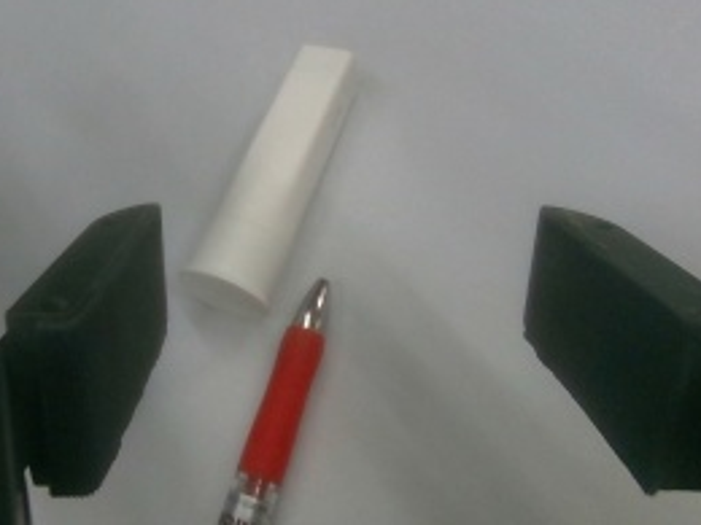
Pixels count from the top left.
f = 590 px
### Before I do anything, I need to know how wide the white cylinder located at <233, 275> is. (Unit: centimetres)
2.1

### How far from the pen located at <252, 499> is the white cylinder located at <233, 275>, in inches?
2.1

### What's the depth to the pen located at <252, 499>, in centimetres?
13.6

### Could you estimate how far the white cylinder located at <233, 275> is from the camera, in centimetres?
15.2

